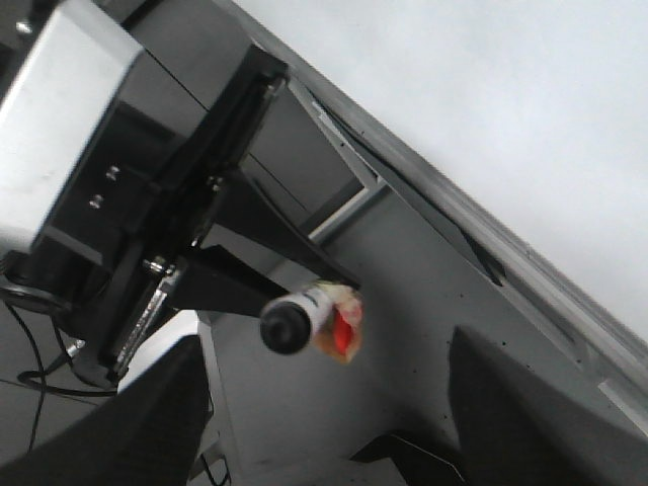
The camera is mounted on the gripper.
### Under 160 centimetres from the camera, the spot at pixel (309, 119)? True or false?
True.

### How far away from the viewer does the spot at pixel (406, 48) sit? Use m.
Approximately 0.319 metres.

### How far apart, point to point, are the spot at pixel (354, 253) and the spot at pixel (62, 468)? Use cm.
Approximately 133.6 centimetres.

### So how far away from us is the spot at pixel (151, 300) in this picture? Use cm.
Approximately 21.1 centimetres.

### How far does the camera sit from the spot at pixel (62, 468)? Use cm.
Approximately 6.4 centimetres.

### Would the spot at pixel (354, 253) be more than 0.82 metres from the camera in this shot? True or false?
True.

